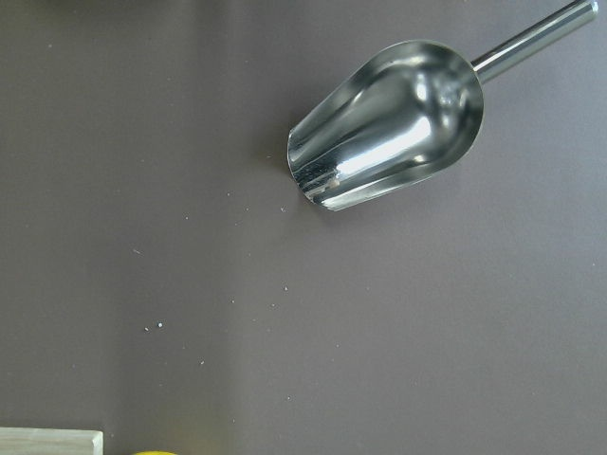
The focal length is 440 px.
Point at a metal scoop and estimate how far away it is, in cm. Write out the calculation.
Position in the image: (389, 123)
Endpoints: (402, 41), (478, 132)
Size in pixels = √((478 - 402)² + (132 - 41)²) = 119 px
Physical size ≈ 8.4 cm
Distance = focal length × physical size / size in pixels = 440 × 8.4 / 119 = 31.1 cm
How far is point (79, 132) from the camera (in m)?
0.342
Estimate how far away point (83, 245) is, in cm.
34.2
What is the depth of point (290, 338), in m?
0.347
